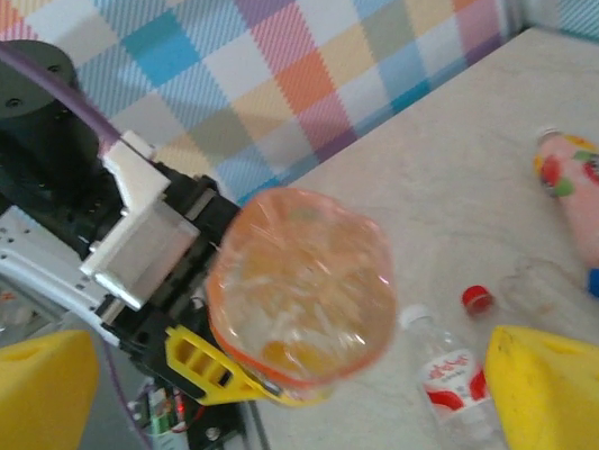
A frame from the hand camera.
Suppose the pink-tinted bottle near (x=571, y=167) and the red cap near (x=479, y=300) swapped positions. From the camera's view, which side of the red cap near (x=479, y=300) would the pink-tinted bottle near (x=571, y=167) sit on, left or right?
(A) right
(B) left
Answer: (B) left
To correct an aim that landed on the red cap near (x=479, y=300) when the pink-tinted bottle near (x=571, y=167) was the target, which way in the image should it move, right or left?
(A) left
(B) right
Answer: (B) right
